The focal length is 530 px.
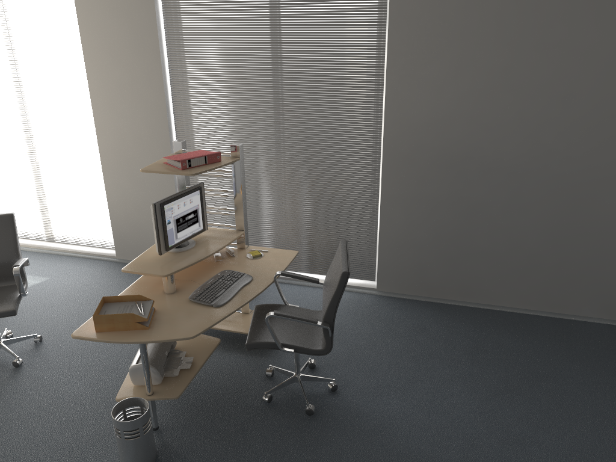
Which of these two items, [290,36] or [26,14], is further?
[26,14]

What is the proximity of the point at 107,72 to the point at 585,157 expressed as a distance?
4158 millimetres

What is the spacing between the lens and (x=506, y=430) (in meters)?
3.38

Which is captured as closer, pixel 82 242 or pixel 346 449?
pixel 346 449

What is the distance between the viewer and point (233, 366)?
13.2 ft

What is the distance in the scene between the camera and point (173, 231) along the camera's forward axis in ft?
12.1

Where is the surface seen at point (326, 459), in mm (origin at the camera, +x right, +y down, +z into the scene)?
(113, 1360, 3178)

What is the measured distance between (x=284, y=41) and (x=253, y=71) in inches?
14.8

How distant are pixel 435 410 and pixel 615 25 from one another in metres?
2.93

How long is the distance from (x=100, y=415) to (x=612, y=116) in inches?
165

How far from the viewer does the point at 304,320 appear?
10.6ft

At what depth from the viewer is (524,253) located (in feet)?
14.7

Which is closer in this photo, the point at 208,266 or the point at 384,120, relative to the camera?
the point at 208,266

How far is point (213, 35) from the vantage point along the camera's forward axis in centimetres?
459

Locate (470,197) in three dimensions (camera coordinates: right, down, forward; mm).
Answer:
(1350, -278, 4443)

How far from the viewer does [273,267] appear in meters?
3.90

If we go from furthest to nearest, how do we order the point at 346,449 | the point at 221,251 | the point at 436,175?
1. the point at 436,175
2. the point at 221,251
3. the point at 346,449

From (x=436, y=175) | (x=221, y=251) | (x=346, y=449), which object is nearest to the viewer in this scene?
(x=346, y=449)

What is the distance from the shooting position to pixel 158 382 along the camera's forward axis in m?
3.37

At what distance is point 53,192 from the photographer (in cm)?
569

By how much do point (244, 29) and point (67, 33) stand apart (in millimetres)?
1866

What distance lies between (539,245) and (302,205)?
6.81 ft

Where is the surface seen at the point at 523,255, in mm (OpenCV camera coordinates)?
(1819, 206, 4501)
